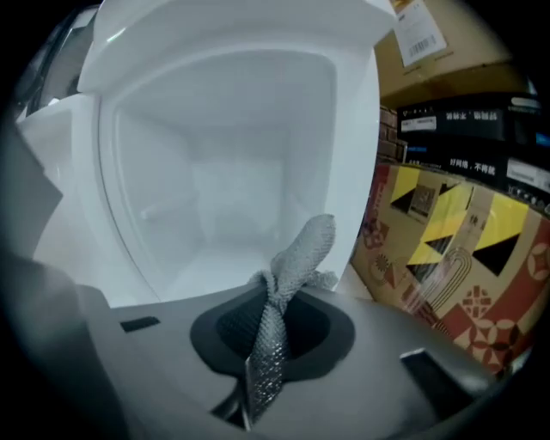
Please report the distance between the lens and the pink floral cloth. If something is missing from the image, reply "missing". missing
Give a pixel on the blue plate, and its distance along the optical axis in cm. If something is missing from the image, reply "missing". missing
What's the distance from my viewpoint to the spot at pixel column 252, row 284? About 9.1 cm.
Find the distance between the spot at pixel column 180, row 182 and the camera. Its depth is about 21.0 cm.
